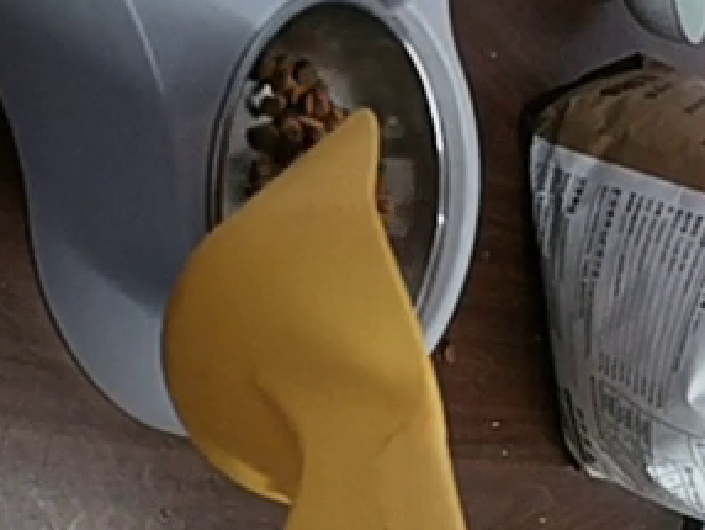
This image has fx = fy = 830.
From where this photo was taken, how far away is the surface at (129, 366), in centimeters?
21.9
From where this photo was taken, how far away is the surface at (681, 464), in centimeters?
37.3
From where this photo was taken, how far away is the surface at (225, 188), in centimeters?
19.5
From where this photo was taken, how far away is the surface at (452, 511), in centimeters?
10.2
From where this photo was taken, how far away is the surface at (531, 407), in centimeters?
47.2
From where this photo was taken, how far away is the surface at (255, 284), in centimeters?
13.7
